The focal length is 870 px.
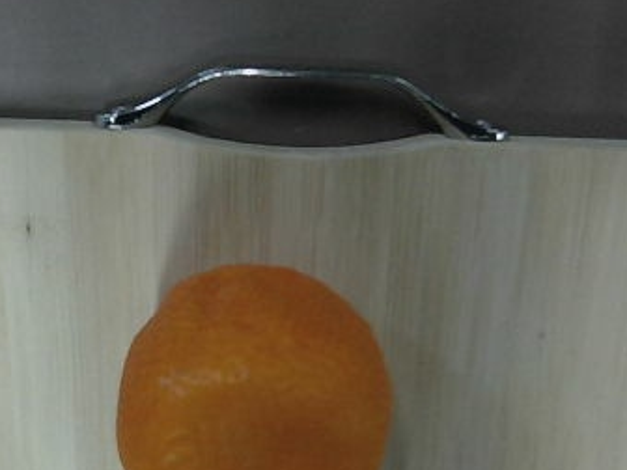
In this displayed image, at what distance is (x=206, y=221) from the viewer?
0.26 m

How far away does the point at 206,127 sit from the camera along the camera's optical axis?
259 mm

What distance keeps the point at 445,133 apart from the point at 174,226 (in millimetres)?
85

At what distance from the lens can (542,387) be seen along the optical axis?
275 mm

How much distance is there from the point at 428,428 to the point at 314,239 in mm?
73

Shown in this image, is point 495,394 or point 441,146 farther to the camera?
point 495,394

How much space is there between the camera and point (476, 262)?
0.863ft

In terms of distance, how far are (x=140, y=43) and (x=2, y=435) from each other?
0.14m

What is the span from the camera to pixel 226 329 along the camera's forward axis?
20.7 cm

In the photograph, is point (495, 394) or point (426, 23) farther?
point (495, 394)

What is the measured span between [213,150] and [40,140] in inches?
2.01

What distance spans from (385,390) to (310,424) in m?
0.03

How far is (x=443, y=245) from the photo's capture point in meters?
0.26

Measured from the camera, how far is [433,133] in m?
0.26

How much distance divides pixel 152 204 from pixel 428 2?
0.10 m

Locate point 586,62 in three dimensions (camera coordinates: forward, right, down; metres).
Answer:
(0.259, 0.079, -0.050)

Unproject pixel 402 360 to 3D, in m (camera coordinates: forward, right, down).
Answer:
(0.271, 0.028, 0.039)

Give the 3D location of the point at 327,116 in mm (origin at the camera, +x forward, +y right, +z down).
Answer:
(259, 4, -35)

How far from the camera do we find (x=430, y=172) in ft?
0.84

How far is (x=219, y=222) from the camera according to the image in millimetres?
259
